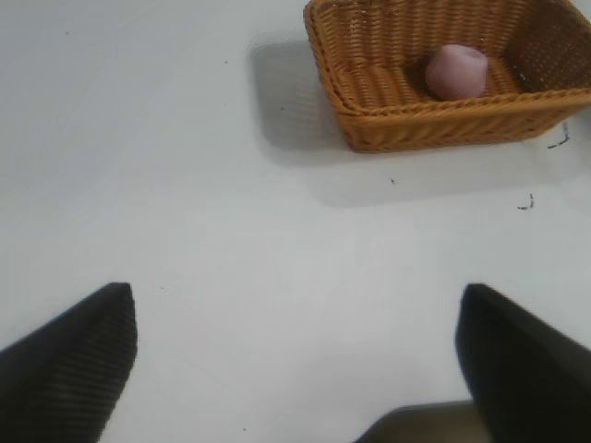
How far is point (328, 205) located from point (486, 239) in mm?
131

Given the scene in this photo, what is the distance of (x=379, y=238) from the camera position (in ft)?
1.265

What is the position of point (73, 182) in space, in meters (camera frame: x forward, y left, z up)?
(0.415, 0.197, 0.023)

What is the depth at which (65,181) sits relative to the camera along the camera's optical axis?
16.34 inches

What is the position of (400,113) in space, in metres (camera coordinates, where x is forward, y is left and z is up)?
(0.368, -0.076, 0.074)

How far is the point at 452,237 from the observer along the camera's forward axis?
1.271 ft

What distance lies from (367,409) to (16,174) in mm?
349

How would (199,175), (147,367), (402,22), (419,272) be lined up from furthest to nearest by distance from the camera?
(402,22)
(199,175)
(419,272)
(147,367)

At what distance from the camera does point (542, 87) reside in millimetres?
471

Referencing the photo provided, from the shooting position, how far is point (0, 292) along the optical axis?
0.354 meters

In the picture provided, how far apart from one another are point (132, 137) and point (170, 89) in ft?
0.235

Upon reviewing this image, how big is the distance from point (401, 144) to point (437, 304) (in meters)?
0.148

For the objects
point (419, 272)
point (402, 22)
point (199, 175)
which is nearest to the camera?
point (419, 272)

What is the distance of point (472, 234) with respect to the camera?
390 mm

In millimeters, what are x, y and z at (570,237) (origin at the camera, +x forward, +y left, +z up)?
(391, -219, -23)

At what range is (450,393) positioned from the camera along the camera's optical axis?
31.5 centimetres

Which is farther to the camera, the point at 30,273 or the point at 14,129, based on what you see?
the point at 14,129

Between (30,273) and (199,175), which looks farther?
(199,175)

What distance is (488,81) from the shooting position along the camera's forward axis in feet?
1.621

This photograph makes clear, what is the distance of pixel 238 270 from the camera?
0.367 meters

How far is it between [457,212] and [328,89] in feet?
0.490

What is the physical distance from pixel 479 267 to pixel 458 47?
220mm

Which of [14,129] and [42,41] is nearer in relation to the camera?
[14,129]
